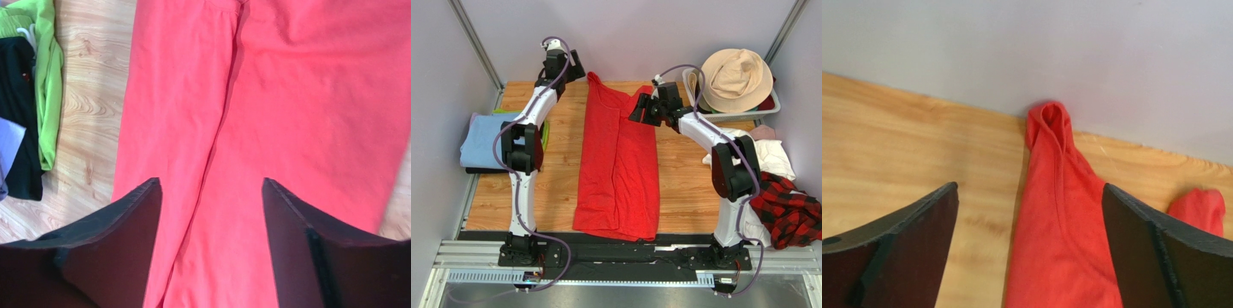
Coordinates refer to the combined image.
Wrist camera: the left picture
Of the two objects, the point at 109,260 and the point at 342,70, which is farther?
the point at 342,70

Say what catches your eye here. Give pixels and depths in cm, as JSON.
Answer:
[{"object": "green cloth", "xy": [47, 77], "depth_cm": 40.9}, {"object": "black cloth", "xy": [15, 96], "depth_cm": 39.0}]

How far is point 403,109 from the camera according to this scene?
0.19m

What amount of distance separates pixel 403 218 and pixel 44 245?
8.93 inches

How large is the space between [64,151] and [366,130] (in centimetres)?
41.6

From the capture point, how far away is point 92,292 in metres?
0.07

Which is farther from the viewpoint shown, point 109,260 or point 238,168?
point 238,168

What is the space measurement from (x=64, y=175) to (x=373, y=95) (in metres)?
0.44

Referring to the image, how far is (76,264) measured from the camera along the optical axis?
6.1 cm

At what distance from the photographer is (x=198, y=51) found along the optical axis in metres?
0.28

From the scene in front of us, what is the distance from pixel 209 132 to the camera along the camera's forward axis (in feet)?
0.93

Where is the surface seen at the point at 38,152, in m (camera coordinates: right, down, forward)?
(-0.263, -0.003, 0.439)

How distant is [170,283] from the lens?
1.090ft

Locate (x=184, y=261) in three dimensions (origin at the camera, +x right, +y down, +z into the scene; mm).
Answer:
(-24, 124, 317)

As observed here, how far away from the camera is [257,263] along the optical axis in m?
0.27

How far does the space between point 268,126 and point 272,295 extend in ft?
0.52

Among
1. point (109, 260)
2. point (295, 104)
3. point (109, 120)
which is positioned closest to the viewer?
point (109, 260)

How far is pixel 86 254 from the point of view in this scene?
6.5 cm
